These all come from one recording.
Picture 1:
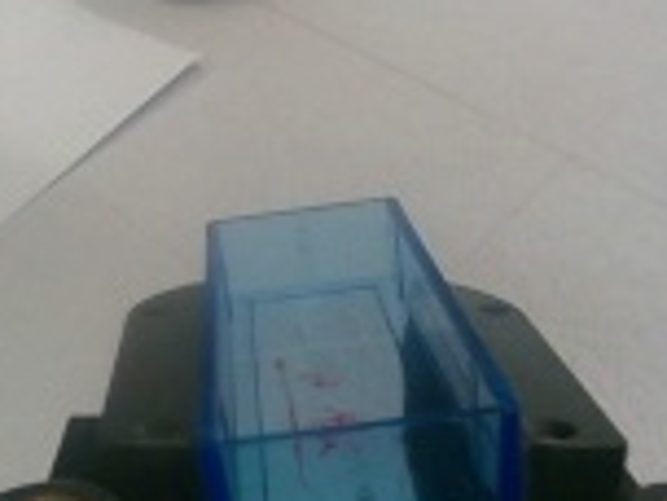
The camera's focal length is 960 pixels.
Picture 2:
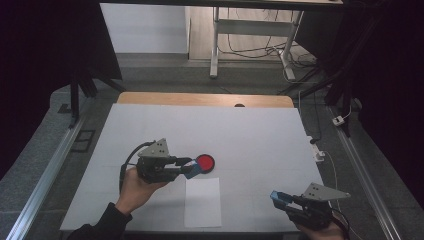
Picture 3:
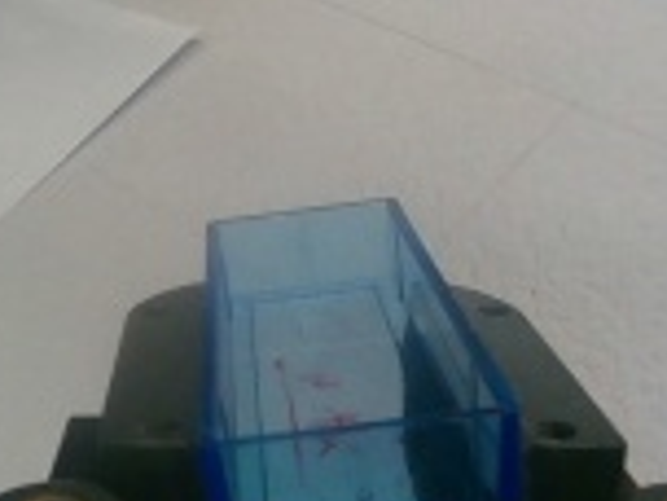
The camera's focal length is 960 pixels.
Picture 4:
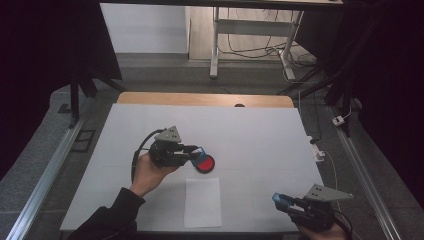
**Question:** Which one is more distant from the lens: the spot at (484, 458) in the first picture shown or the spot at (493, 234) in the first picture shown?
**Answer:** The spot at (493, 234) in the first picture shown

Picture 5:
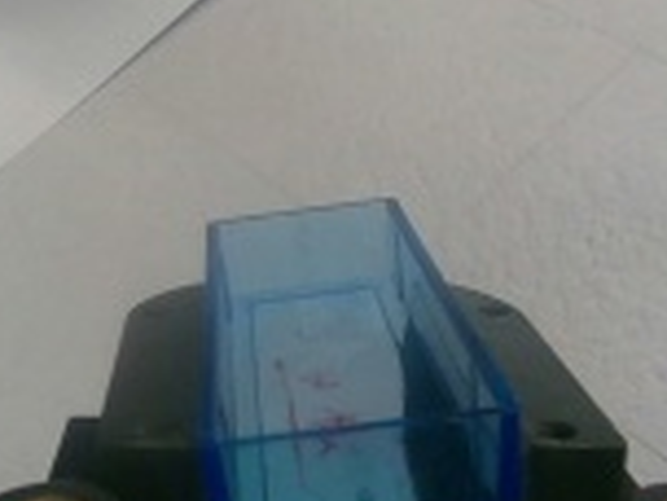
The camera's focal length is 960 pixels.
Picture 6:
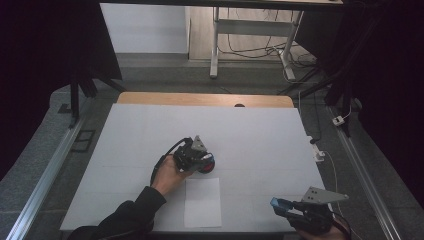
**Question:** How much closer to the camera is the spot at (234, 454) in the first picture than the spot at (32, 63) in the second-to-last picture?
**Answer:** 194 millimeters

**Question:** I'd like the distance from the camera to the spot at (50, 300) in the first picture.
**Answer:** Approx. 238 millimeters

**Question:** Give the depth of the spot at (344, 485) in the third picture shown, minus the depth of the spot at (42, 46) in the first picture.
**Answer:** -230 millimeters

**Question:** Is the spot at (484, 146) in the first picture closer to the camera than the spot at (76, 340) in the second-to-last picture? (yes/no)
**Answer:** No

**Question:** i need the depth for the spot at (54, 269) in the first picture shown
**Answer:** Approx. 244 millimeters

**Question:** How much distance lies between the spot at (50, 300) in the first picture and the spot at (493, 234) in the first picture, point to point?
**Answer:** Approx. 114 millimeters

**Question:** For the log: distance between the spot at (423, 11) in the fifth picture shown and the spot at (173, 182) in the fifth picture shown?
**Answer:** Approx. 86 millimeters

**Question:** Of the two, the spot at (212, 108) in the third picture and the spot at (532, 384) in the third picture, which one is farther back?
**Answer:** The spot at (212, 108) in the third picture

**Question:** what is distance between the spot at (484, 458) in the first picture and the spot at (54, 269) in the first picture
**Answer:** Approx. 188 millimeters

